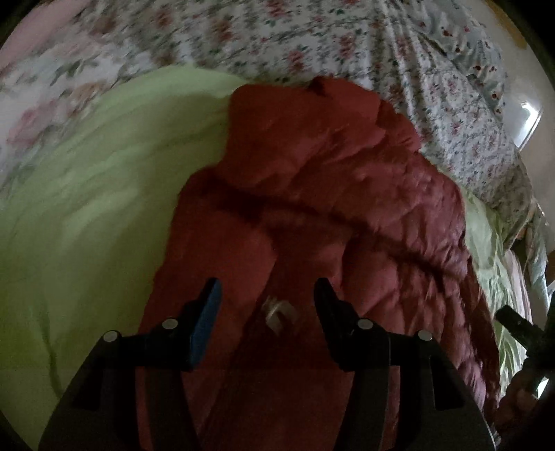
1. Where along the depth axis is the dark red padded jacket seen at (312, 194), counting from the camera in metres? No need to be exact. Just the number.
0.18
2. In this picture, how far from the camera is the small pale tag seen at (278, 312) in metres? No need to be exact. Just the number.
0.15
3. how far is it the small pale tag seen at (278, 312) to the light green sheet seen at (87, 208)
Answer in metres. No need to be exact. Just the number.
0.21
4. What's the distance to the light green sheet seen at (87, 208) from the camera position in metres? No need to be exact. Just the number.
0.16
